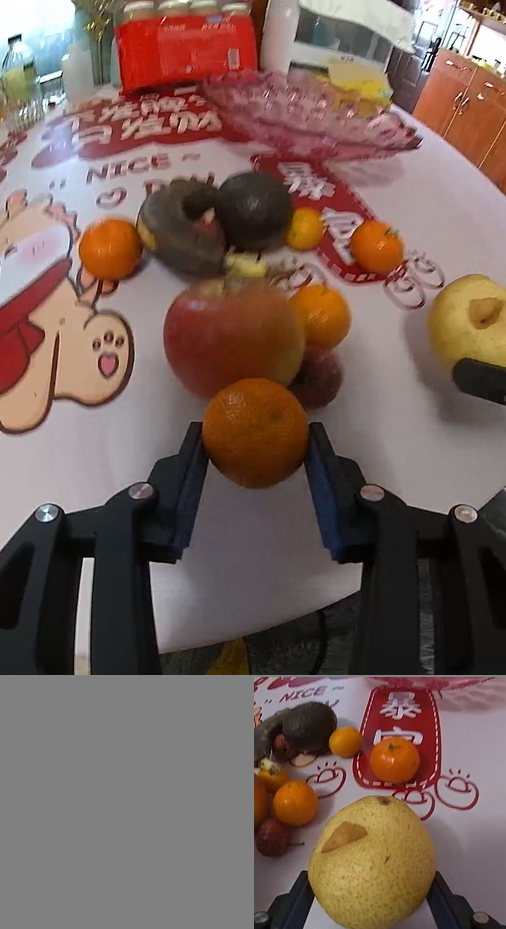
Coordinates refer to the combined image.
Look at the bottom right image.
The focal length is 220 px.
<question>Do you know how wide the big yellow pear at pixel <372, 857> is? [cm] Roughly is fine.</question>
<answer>roughly 6 centimetres</answer>
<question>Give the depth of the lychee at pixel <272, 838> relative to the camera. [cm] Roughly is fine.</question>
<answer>The lychee at pixel <272, 838> sits about 17 centimetres away.</answer>
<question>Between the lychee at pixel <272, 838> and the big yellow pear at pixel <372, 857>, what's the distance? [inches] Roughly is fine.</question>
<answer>Roughly 4 inches.</answer>
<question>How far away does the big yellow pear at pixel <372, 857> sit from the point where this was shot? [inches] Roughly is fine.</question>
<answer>About 4 inches from the camera.</answer>
